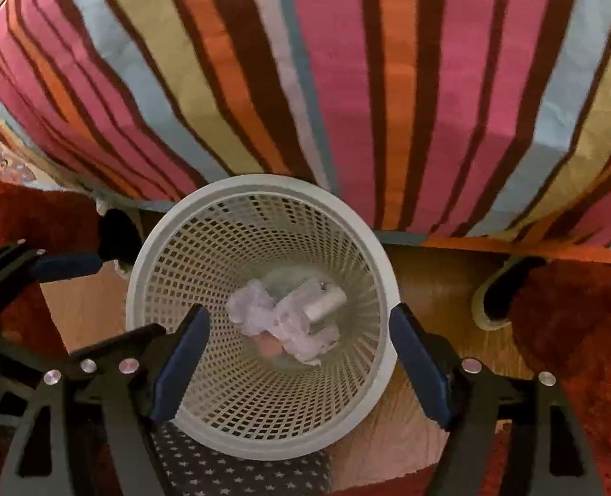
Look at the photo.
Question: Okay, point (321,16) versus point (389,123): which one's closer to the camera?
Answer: point (321,16)

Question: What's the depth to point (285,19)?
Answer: 10.0 cm

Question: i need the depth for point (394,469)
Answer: 32.8 cm

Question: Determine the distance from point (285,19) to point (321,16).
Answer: 1.7 cm

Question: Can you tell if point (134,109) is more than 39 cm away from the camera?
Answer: no

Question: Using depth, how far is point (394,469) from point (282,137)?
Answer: 46.1 cm

